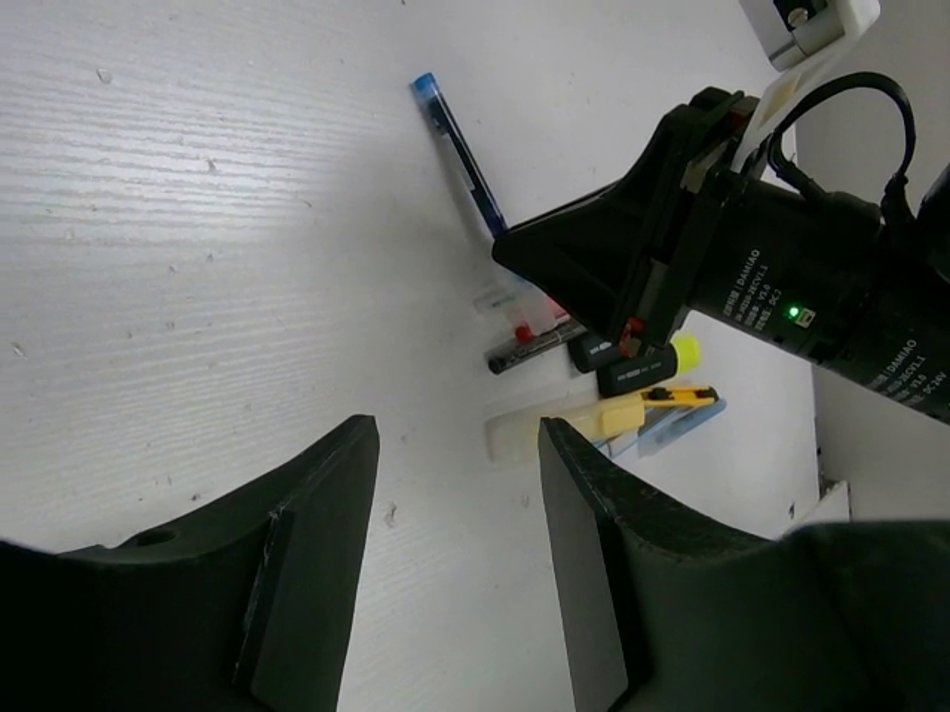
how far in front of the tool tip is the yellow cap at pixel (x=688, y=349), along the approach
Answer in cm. 19.4
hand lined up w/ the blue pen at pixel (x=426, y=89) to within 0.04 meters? Yep
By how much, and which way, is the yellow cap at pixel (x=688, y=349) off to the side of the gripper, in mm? 159 to the right
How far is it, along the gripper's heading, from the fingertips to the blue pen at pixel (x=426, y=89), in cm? 19.8
